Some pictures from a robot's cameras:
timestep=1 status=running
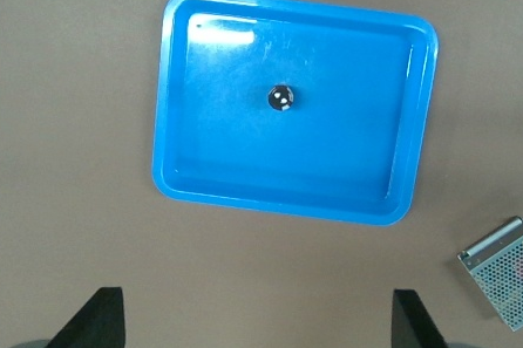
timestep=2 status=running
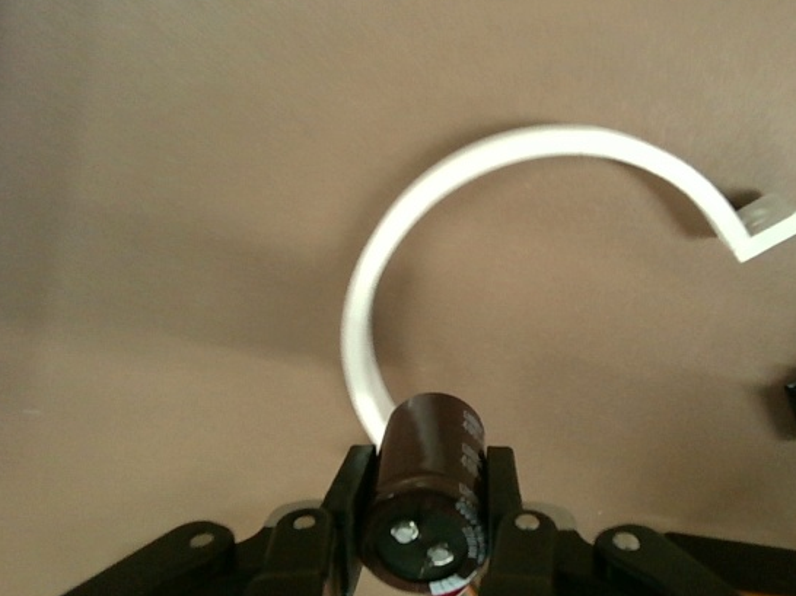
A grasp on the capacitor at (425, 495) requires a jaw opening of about twenty-five millimetres.
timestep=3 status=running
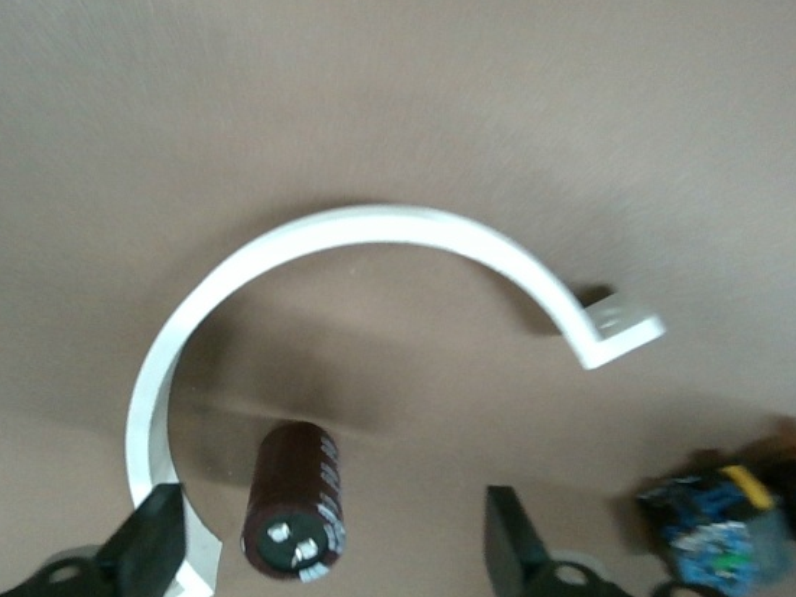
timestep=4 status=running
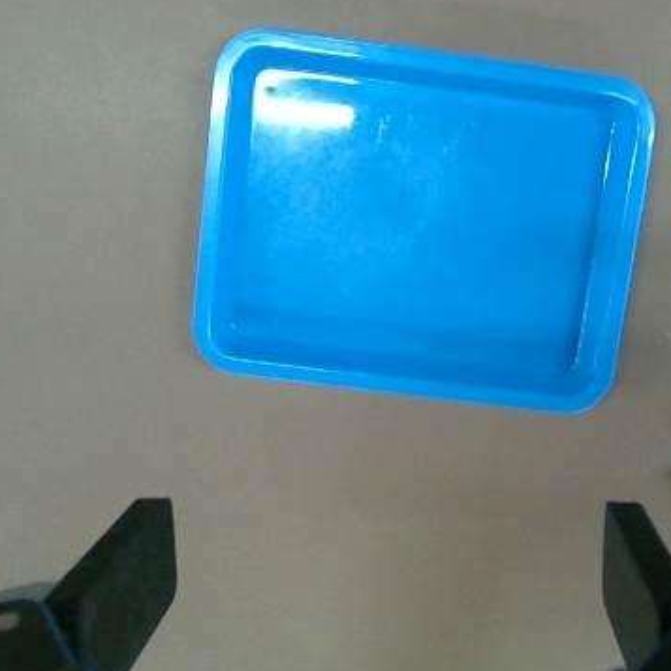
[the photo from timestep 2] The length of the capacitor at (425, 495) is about fifty millimetres.
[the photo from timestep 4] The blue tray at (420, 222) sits five hundred eighty-four millimetres from the camera.
